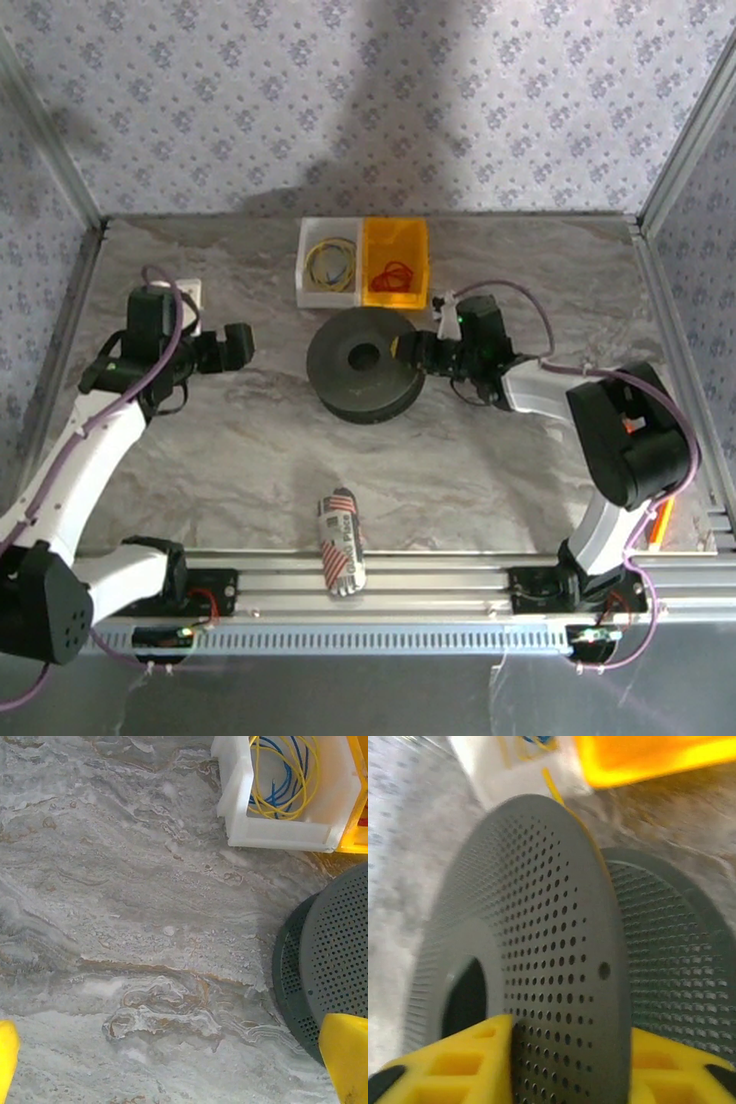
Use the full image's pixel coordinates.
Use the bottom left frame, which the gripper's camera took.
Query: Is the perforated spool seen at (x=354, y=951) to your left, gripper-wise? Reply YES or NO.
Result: NO.
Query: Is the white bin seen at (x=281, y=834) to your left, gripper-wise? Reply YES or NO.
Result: NO.
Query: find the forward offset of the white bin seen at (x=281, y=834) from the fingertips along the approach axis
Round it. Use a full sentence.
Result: The approach-axis offset between the TCP and the white bin seen at (x=281, y=834) is 25 cm.
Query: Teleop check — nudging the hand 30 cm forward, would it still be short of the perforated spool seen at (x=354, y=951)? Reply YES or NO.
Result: NO.
